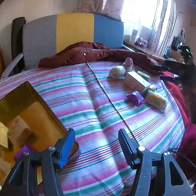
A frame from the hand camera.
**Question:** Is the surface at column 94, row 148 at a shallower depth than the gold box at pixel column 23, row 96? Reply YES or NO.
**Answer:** YES

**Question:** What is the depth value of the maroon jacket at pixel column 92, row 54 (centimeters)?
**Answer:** Close to 43.6 cm.

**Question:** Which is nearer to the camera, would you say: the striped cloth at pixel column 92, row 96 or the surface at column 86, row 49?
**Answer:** The striped cloth at pixel column 92, row 96, by the look of it.

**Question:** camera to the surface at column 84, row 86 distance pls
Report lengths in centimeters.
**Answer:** That's 33.5 cm.

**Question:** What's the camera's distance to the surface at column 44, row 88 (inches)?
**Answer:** About 11.4 in from the camera.

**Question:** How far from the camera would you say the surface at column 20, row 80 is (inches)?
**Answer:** The depth is 12.3 in.

